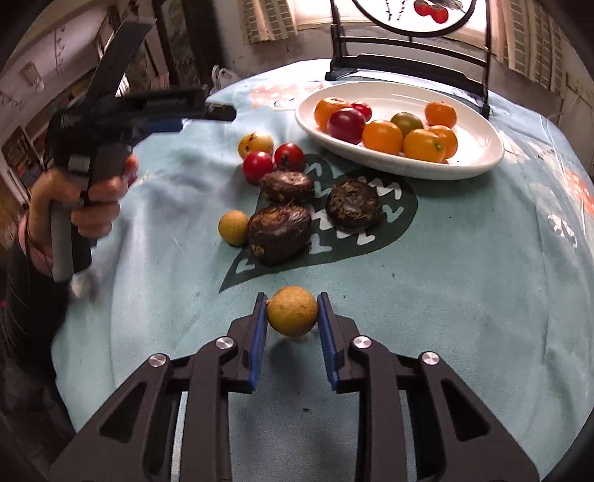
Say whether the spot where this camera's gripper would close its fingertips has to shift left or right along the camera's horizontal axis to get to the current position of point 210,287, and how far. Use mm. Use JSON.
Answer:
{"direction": "left", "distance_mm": 61}

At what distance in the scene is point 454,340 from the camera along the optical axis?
9.9 centimetres

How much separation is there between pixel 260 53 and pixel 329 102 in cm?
138.3

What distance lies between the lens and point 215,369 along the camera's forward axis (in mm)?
60

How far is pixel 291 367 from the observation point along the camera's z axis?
112 millimetres

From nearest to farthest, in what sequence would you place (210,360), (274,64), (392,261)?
(210,360)
(392,261)
(274,64)

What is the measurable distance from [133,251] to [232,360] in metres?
0.175

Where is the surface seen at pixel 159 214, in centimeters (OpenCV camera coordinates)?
(-14.7, -3.0, 21.8)

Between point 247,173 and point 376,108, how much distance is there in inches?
8.76

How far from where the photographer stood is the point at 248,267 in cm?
15.8

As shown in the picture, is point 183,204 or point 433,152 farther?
point 183,204

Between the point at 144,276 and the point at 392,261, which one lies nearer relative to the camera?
the point at 392,261

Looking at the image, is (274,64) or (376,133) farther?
(274,64)

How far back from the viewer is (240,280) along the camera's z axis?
15.2 cm

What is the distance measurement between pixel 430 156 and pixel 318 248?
0.392ft

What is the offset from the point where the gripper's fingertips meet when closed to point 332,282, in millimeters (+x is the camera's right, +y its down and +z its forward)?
(23, -11, 13)

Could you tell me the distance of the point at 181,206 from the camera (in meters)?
0.218

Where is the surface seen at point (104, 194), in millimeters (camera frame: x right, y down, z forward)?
(-151, -38, 132)

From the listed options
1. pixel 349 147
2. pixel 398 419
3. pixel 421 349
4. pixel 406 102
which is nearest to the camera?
pixel 398 419

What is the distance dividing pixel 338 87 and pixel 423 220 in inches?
10.16

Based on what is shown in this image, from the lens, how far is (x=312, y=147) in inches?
9.24

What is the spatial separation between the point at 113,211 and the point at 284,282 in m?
0.156

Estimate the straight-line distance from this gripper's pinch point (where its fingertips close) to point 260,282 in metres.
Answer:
0.032

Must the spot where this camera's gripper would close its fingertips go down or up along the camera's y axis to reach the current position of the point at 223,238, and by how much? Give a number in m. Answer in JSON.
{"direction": "up", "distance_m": 0.039}

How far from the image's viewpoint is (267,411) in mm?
97

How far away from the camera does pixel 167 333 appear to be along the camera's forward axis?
0.135m

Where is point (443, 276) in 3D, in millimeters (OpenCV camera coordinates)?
(98, 22, 126)
